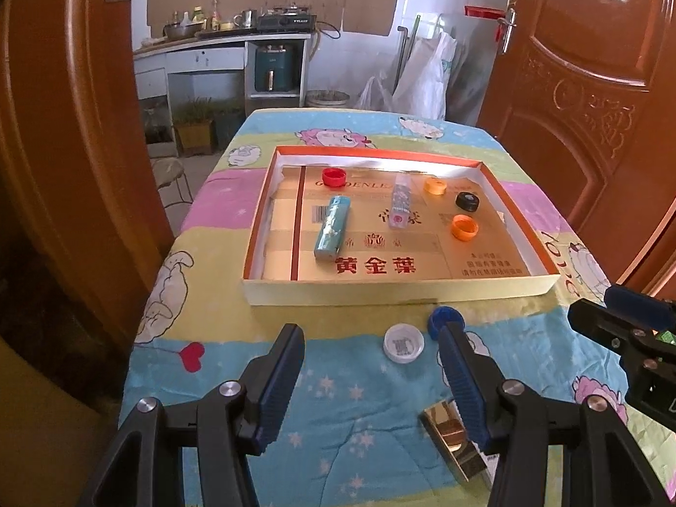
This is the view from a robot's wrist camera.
Q1. So which is further, the gold-coloured box or the shallow cardboard tray?
A. the shallow cardboard tray B. the gold-coloured box
A1. A.

Q2. Would the white cap go between two walls 1.3 cm apart?
A. Yes B. No
A2. B.

Q3. Which one is deeper in the image, the white cap or the teal lighter?
A. the white cap B. the teal lighter
A3. B.

